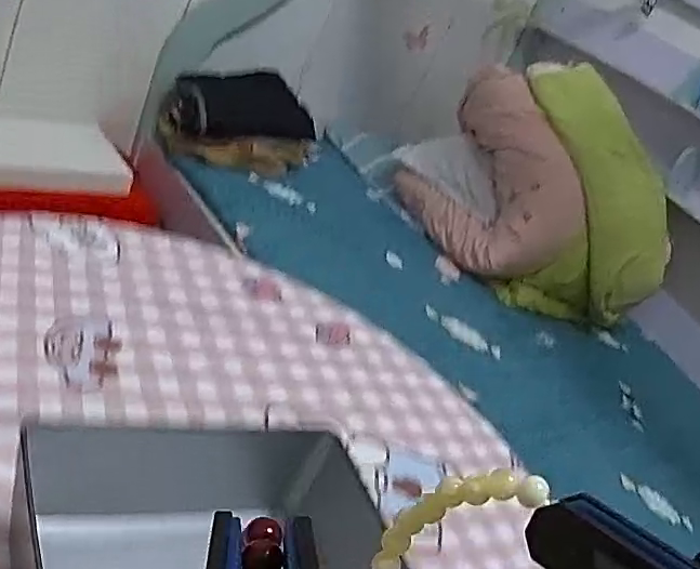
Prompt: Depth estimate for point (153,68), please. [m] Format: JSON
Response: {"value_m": 1.544}

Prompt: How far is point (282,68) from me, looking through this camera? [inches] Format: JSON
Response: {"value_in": 68.2}

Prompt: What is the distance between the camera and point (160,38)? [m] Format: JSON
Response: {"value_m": 1.509}

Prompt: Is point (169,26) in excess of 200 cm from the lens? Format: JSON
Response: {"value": false}

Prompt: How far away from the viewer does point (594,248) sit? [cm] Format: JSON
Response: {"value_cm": 149.0}

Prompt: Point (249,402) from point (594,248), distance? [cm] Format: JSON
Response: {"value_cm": 127.0}

